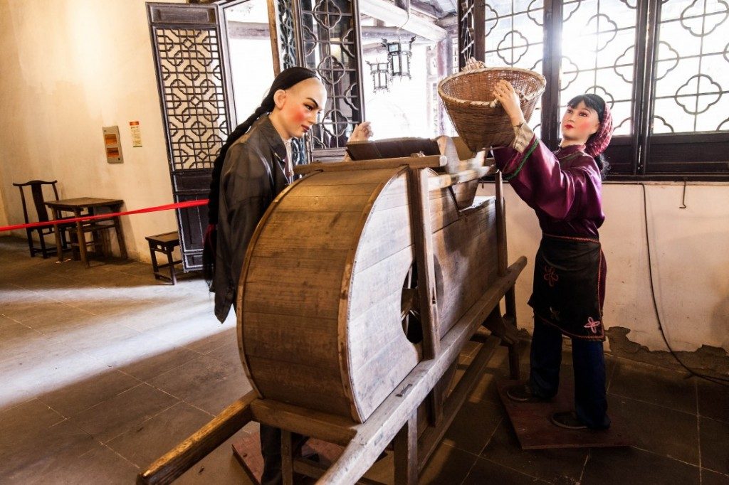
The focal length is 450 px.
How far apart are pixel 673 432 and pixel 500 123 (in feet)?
7.09

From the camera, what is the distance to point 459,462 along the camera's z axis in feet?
8.21

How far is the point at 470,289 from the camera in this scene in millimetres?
2379

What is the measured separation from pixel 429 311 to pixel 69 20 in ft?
28.2

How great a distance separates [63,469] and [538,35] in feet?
14.7

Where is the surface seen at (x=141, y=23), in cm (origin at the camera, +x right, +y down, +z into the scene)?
(-313, -307, 628)

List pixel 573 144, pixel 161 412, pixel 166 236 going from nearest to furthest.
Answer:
pixel 573 144 < pixel 161 412 < pixel 166 236

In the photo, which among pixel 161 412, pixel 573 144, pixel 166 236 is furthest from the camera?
pixel 166 236

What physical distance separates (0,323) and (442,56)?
9537 millimetres

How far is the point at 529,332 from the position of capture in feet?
13.2

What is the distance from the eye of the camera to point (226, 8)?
19.4 feet

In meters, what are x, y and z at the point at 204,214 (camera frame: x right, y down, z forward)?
(-2.22, -0.39, 6.22)

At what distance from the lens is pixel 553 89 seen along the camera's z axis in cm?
351

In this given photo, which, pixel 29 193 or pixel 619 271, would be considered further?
pixel 29 193

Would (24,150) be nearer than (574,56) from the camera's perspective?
No

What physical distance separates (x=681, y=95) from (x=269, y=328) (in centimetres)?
331

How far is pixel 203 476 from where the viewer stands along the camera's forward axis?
8.20 ft

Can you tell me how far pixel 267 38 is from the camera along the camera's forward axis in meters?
8.86

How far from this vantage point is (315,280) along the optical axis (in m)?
1.39

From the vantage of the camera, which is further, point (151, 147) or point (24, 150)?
point (24, 150)

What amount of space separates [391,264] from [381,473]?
1.47 m

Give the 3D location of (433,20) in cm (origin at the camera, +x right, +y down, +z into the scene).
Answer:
(139, -450, 909)

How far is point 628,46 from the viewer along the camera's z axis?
127 inches
